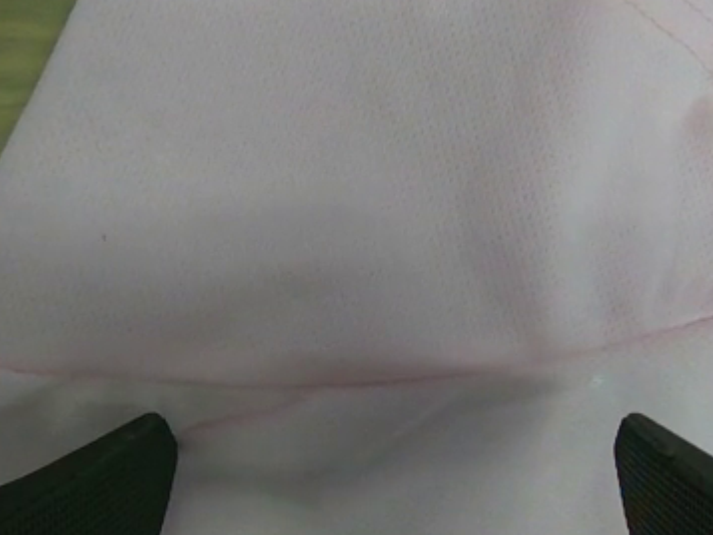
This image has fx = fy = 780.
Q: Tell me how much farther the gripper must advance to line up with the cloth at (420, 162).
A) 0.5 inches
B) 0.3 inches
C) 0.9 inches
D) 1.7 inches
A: D
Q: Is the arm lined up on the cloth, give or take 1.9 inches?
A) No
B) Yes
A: B
